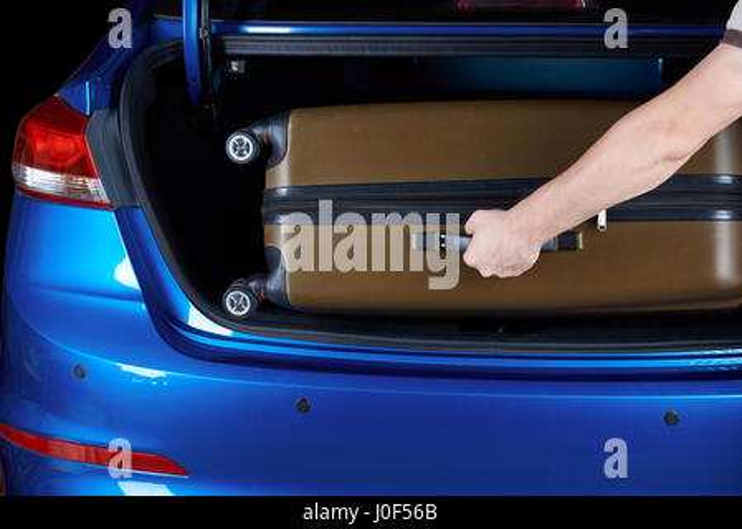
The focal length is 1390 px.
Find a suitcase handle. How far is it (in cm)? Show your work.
Position in the image: (466, 240)
Edge pixels: (412, 243), (582, 243)
Size in the image = 582 - 412 = 170 px
Actual size ≈ 24.0 cm
Depth = focal length × actual size / size in the image = 1390 × 24.0 / 170 = 196.2 cm
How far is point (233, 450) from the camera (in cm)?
192.9
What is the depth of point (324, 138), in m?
1.99
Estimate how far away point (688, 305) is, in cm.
200.1
